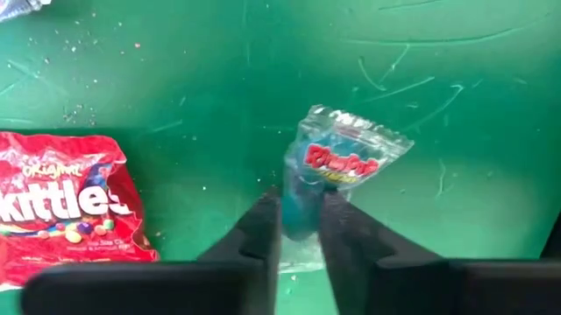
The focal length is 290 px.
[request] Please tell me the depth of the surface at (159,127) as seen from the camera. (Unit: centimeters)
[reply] 8.0 cm
